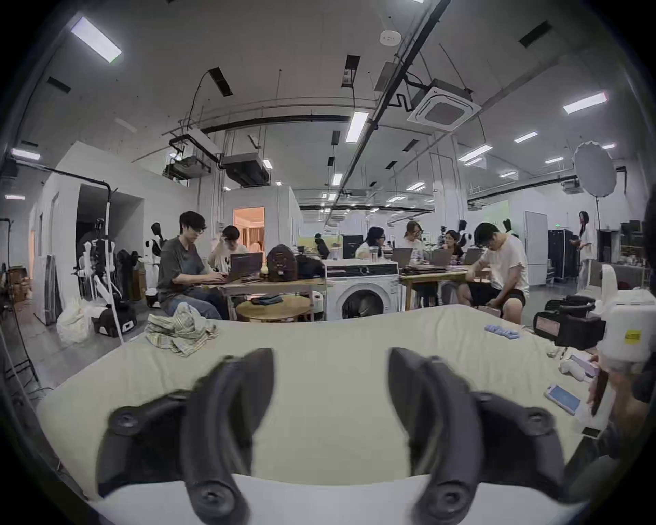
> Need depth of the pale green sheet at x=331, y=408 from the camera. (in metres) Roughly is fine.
0.41
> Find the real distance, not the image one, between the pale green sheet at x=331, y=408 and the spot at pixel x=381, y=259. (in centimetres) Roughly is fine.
131
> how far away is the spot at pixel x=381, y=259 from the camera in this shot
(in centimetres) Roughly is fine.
158
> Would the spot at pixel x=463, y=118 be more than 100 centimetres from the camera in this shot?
Yes
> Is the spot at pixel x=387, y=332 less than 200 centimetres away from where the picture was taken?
Yes
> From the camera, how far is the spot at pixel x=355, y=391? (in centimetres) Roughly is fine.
48
